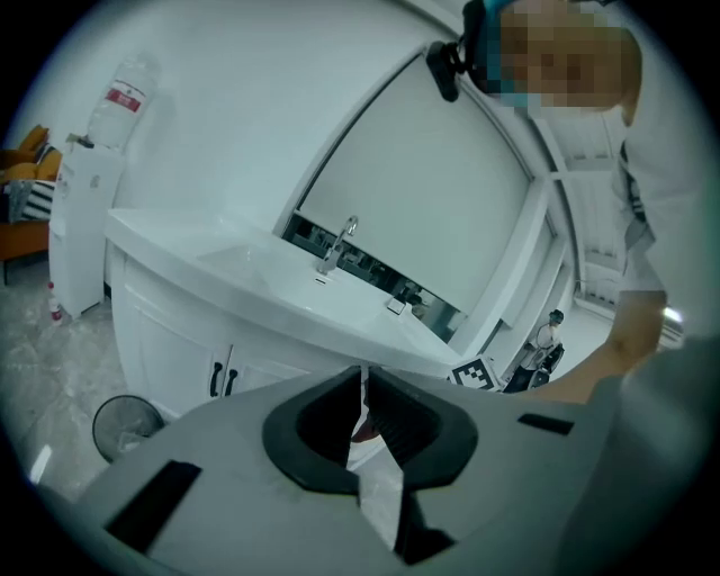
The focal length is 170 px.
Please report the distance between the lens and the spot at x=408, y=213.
Roughly 952 mm.

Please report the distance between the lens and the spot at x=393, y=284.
Roughly 1128 mm.

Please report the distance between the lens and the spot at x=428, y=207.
Roughly 963 mm.

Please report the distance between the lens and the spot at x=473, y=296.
Roughly 1240 mm.

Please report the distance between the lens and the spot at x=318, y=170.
Roughly 782 mm.

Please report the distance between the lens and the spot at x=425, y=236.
Roughly 1016 mm.

